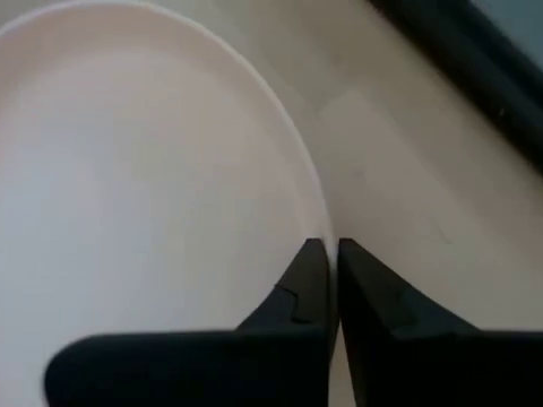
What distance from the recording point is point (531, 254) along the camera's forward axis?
0.134 m

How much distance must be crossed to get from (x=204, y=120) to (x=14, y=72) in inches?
3.31

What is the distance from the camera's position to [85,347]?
1.45 inches

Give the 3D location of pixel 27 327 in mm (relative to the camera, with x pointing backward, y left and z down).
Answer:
(-154, 98, 50)

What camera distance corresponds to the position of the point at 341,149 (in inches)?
5.84

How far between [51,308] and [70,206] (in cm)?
4.2

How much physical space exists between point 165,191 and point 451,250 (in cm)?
11.3

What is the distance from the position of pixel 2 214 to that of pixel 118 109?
0.219 ft

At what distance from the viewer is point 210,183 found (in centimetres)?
14.2

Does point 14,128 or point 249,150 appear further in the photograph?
point 14,128

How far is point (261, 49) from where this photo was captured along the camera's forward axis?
0.519 ft

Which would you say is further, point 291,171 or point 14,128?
point 14,128

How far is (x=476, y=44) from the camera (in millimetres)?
139

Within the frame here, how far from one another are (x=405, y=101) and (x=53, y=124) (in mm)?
146

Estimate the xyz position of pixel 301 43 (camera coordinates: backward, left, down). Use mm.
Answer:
(-157, -13, -68)

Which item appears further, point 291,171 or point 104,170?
point 104,170

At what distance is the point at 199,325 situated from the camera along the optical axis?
13.9 cm

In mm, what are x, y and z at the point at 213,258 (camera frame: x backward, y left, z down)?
(-139, 21, 20)

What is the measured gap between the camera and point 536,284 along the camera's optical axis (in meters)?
0.132

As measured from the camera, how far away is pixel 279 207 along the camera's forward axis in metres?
0.133

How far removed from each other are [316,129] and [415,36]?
58 millimetres
